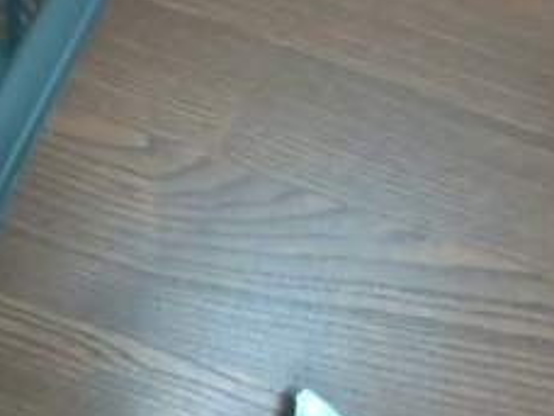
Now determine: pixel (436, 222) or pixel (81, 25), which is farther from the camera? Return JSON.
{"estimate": "pixel (436, 222)"}

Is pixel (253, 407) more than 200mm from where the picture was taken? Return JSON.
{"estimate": true}

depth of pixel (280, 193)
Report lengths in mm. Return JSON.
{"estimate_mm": 506}

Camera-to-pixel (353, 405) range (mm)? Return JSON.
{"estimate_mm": 494}

